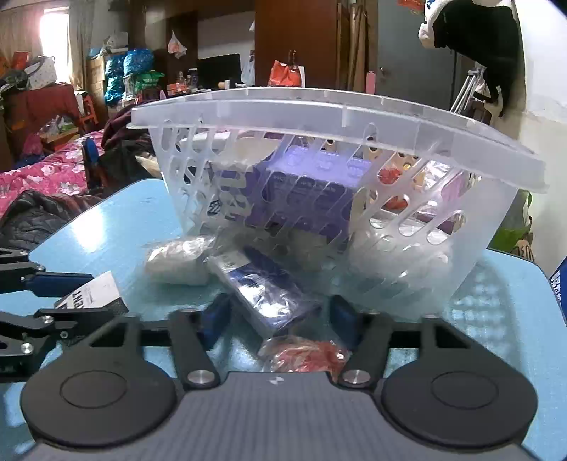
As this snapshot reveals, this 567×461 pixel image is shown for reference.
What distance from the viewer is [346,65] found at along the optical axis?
200.0cm

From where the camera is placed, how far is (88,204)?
736 millimetres

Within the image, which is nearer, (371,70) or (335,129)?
(335,129)

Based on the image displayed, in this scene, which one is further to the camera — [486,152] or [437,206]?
[437,206]

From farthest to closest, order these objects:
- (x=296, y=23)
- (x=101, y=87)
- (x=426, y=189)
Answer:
(x=101, y=87) → (x=296, y=23) → (x=426, y=189)

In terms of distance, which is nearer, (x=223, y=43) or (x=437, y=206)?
(x=437, y=206)

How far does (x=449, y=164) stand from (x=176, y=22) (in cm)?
345.8

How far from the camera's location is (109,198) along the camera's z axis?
1.083ft

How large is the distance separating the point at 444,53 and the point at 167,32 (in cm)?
291.9

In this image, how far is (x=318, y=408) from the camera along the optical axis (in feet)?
0.146

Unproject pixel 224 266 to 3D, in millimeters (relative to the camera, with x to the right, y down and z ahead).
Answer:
(-36, 18, 163)

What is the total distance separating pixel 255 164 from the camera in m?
0.147

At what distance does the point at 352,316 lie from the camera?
102mm

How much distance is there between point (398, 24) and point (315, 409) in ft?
8.970

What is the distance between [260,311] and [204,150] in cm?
10.3

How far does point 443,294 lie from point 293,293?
100mm

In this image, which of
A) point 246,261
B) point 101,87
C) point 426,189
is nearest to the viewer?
point 426,189

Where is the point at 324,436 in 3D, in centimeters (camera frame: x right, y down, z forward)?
(0.8, 3.6, 3.7)

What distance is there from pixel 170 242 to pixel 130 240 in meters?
0.090

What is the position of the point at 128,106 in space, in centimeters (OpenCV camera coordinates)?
(-84.0, -71.7, 115.6)

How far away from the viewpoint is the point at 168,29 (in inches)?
83.95

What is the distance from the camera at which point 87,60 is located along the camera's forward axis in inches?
85.36

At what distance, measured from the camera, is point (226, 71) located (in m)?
2.456
